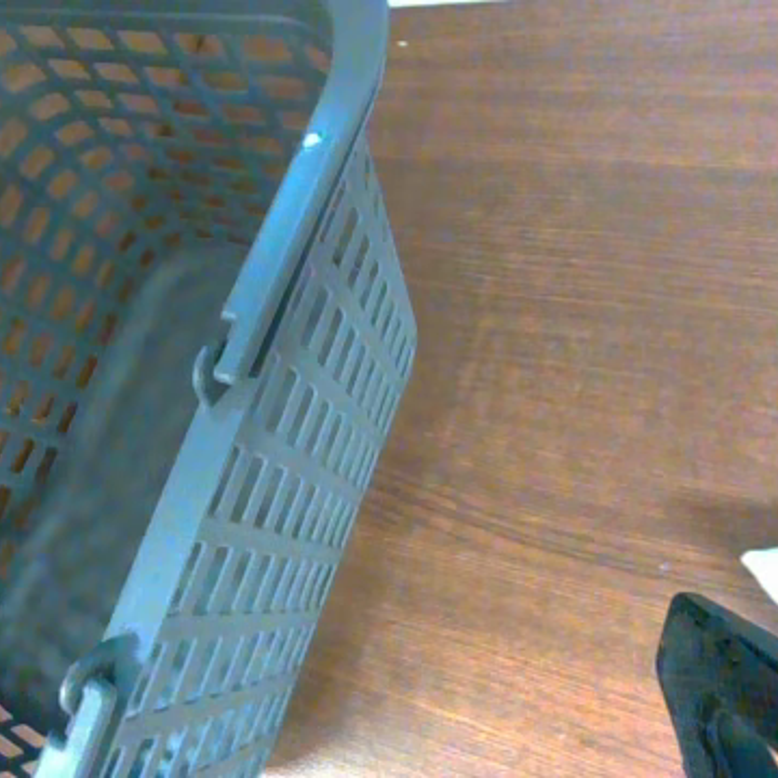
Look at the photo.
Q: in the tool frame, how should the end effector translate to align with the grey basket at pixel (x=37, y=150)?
0.182 m left, 0.014 m up
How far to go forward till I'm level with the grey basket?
0.399 m
